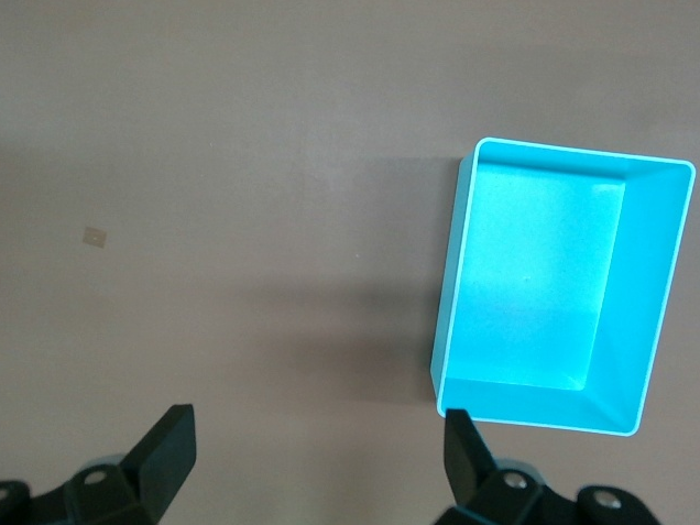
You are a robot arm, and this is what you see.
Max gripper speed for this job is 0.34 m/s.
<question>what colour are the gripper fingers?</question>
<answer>black</answer>
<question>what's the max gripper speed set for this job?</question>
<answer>It's set to 0.34 m/s.</answer>
<question>What's the z-distance of point (430, 361) from the camera, in centimeters?</question>
<answer>57.7 cm, roughly.</answer>
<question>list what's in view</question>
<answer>An open-topped plastic container, two dark gripper fingers, and a small tan square on a plain greyish surface.</answer>
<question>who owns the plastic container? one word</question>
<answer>Unknown</answer>
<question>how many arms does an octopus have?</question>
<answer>eight arms</answer>
<question>Is distance camera to point (533, 80) smaller than 90 cm? Answer yes or no.</question>
<answer>Yes.</answer>
